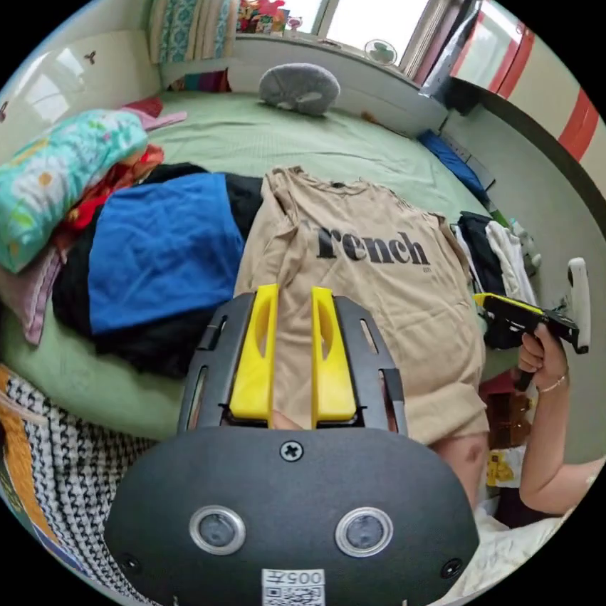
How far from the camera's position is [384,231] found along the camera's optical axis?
1.411 ft

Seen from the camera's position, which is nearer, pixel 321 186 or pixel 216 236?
pixel 216 236

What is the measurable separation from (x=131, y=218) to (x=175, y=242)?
4.23 inches

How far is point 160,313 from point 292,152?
0.564m

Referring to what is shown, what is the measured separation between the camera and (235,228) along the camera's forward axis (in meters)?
0.255

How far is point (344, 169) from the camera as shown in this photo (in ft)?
1.704

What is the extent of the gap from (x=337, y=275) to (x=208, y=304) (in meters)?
0.212

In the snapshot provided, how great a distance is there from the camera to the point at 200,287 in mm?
236

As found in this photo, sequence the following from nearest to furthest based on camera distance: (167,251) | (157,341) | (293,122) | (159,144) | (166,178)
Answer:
(157,341) < (167,251) < (166,178) < (159,144) < (293,122)

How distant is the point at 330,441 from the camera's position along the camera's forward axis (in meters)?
0.049

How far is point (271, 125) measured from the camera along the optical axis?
593 mm

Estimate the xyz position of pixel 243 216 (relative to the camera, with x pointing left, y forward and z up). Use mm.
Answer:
(95, 294, 139)

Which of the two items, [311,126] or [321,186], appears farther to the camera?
[311,126]

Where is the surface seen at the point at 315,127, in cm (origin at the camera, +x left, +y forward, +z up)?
(-6.1, 69.0, 78.2)

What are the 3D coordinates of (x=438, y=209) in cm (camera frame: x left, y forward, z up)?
(-48.4, 57.1, 33.0)

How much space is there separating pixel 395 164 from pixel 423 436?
942 mm

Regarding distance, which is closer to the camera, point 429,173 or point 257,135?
point 257,135

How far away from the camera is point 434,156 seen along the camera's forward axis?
102.1cm

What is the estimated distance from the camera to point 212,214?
252 millimetres

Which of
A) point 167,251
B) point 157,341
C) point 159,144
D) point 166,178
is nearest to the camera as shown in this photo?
point 157,341

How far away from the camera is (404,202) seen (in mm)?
514

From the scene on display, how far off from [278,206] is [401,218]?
1.127 feet

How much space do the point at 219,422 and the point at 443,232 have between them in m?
0.649
